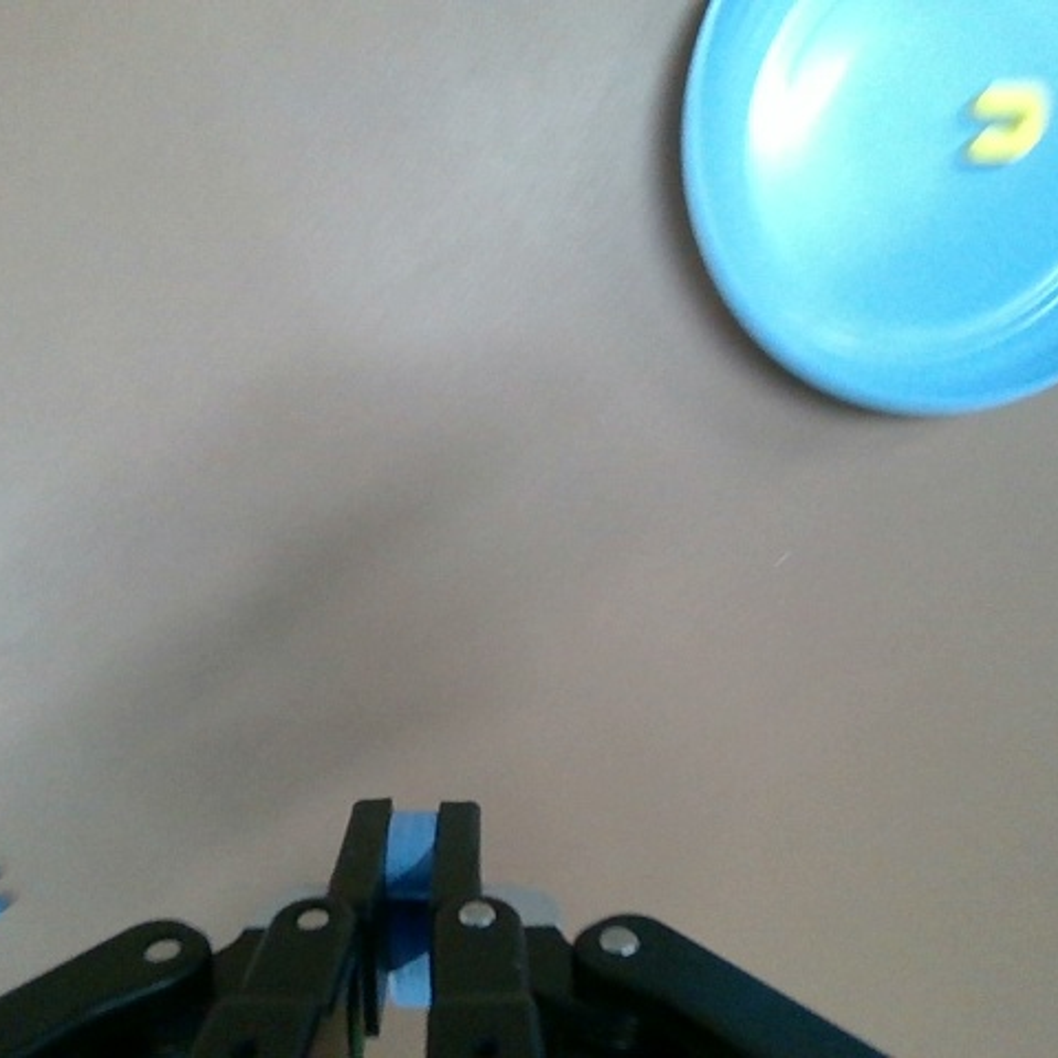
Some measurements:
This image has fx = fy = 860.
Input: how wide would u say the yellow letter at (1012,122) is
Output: Maybe 26 mm.
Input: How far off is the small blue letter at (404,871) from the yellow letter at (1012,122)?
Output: approx 335 mm
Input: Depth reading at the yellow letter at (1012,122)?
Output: 305 mm from the camera.
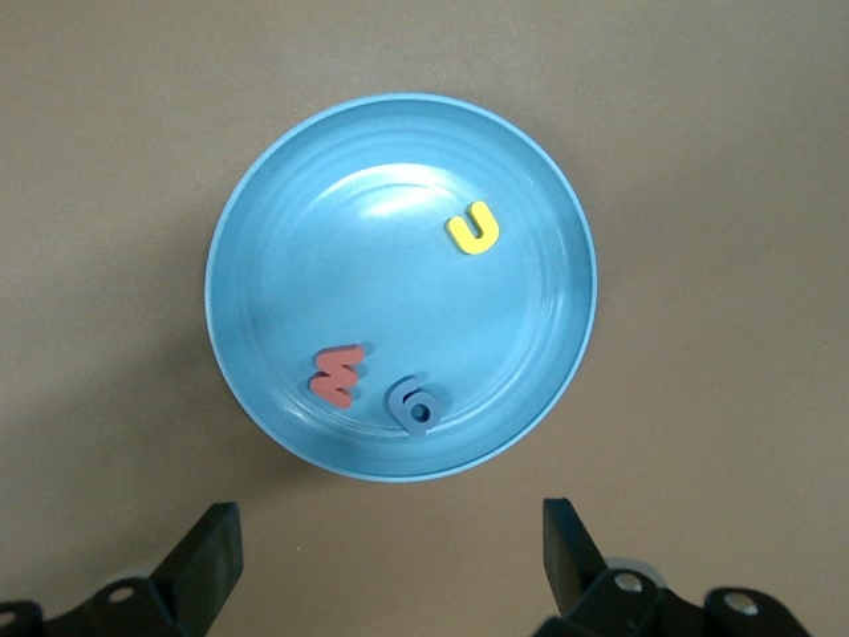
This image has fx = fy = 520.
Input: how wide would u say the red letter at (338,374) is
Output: Maybe 24 mm.
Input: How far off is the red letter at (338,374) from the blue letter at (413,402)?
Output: approx 44 mm
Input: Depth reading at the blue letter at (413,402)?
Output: 285 mm from the camera.
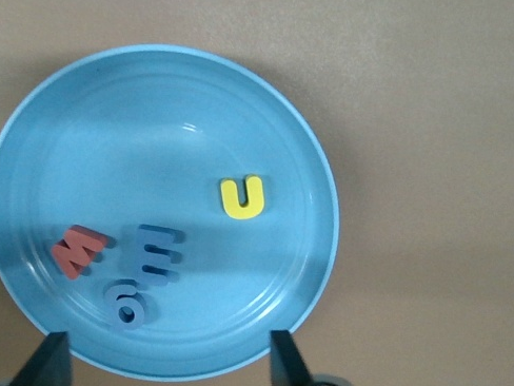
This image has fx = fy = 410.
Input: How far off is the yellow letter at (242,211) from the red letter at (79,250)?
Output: approx 101 mm
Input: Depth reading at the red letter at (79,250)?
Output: 248 mm from the camera.
